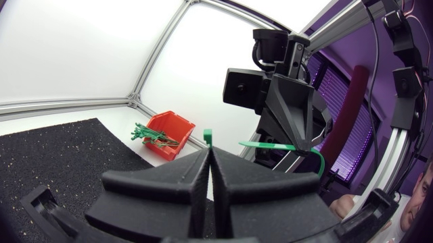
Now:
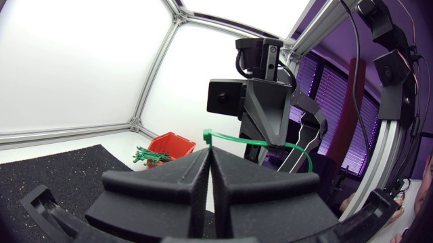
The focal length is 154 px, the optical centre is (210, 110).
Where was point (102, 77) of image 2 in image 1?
[106, 48]
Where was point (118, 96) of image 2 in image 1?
[120, 70]
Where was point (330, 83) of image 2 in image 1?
[331, 85]
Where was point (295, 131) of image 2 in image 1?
hidden
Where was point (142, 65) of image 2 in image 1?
[148, 39]
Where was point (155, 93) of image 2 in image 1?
[158, 70]
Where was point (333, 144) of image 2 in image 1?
[326, 146]
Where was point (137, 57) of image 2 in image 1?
[143, 30]
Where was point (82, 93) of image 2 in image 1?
[82, 63]
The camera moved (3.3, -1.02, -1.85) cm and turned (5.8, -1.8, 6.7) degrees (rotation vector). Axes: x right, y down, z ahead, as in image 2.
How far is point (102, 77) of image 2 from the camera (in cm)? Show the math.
Match in image 1: (106, 48)
Lens distortion: too large to triangulate
Depth ≈ 53.6 cm
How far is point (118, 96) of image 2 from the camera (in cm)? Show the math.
Match in image 1: (120, 70)
Lens distortion: too large to triangulate
Depth ≈ 68.6 cm
